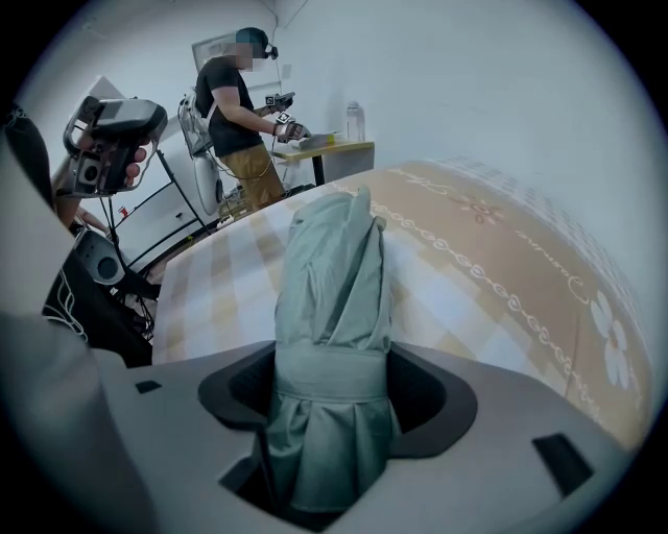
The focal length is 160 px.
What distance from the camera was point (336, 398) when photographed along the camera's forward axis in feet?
0.223

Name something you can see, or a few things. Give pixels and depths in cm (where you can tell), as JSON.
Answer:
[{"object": "umbrella", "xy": [334, 302], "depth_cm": 9.1}, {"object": "cloth", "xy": [501, 260]}]

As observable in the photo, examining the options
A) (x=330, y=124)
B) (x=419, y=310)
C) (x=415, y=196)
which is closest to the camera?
(x=419, y=310)

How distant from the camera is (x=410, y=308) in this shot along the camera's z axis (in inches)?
4.79

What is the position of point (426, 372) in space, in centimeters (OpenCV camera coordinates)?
(4.6, 5.3, 6.1)

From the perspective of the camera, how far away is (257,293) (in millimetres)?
149

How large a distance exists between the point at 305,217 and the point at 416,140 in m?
0.984

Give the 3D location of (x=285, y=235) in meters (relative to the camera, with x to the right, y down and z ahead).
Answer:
(-0.064, -0.041, 0.208)

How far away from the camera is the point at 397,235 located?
183 mm

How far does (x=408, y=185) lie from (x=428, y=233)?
157 millimetres

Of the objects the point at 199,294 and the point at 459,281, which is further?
the point at 199,294

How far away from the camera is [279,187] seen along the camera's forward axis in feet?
3.347

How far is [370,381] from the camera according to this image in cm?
7.5

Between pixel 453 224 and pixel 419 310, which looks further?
pixel 453 224

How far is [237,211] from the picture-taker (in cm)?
186.0

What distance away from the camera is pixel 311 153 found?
0.783 metres

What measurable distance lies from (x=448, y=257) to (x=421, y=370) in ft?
0.442

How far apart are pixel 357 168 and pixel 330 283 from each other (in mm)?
1411
